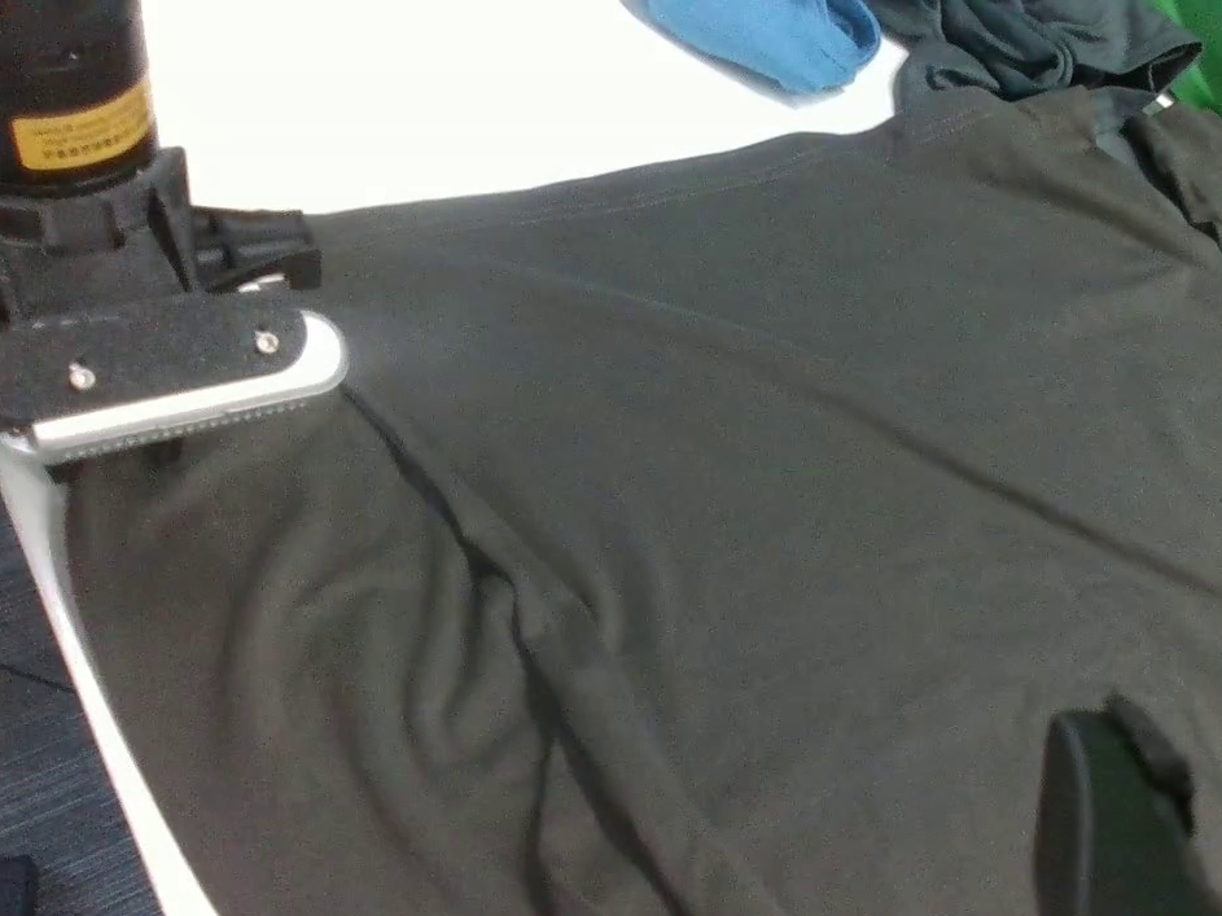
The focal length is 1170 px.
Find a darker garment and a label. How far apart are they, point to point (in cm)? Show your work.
Darker garment: at (854, 445), depth ≈ 51.6 cm
Label: at (70, 140), depth ≈ 30.6 cm
Gap in the image plane ≈ 22.7 cm
Depth gap = 51.6 - 30.6 = 21.0 cm
Distance = √(gap in the image plane² + depth gap²) = √(22.7² + 21.0²) = 30.9 cm
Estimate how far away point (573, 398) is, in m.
0.500
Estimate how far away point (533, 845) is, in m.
0.380
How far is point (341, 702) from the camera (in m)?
0.396
